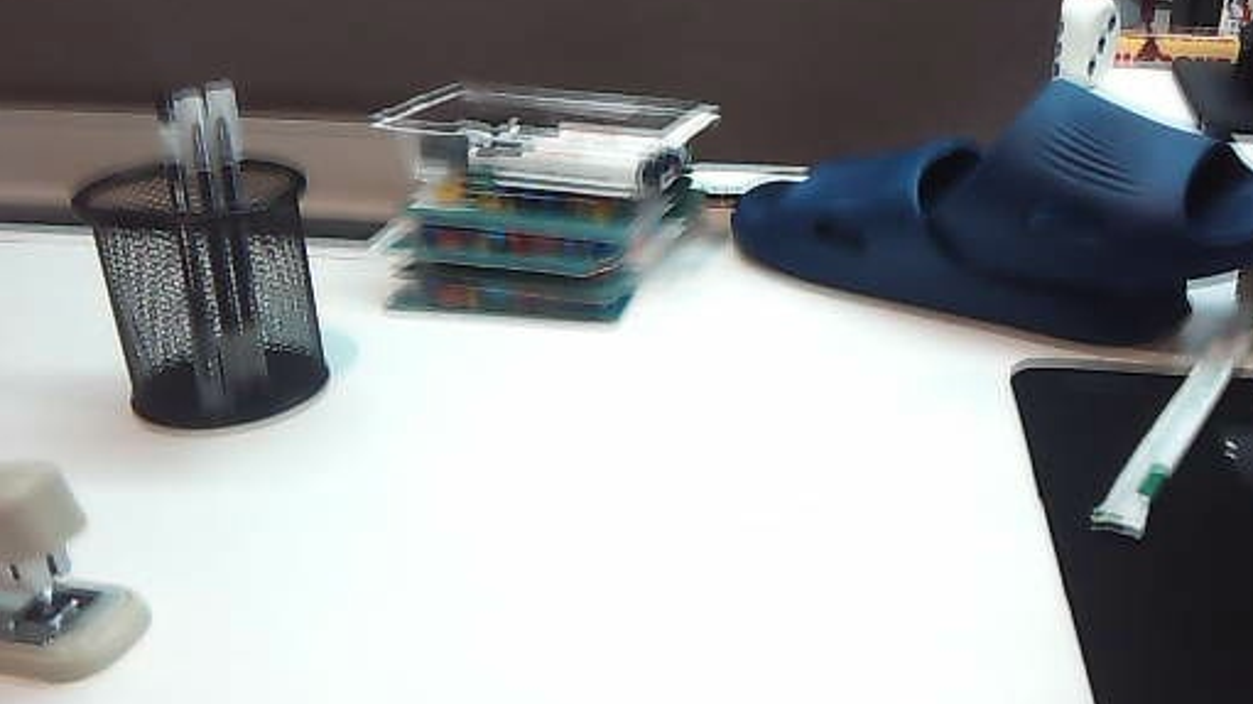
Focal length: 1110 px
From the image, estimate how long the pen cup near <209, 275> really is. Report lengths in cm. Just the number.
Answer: 11.3
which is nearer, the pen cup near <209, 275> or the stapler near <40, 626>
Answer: stapler
